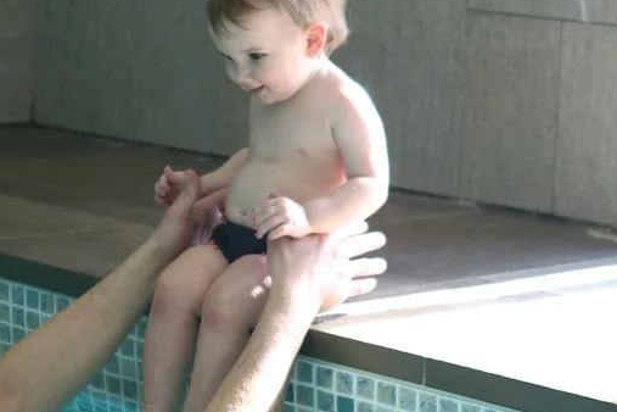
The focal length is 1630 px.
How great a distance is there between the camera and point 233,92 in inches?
263

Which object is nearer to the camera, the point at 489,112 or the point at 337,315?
the point at 337,315

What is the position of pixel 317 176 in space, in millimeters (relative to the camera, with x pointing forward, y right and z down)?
(3942, 20, -72)

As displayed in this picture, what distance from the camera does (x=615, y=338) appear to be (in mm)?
3880

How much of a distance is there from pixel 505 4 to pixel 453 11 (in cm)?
23

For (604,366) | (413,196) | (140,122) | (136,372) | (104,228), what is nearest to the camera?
(604,366)

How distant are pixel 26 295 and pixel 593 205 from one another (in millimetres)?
2010

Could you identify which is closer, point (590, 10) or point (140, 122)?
point (590, 10)

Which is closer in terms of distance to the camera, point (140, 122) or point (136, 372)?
point (136, 372)

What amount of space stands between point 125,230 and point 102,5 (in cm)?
239

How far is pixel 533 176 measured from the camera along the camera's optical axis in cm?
571

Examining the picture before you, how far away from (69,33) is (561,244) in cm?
305

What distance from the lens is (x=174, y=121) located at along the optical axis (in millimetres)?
6958

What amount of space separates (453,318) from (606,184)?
5.27 ft

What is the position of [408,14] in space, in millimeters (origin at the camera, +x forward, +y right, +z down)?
(6025, 367, -706)

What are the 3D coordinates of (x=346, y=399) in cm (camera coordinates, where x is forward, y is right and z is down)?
(380, 9, 45)

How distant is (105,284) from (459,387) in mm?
962

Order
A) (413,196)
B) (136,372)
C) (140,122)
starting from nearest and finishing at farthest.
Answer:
(136,372) → (413,196) → (140,122)

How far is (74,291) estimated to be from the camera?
4452 millimetres

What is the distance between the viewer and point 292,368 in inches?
153

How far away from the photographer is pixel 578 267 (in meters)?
4.82

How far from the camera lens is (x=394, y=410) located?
3.71m

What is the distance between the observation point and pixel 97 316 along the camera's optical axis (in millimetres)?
3949
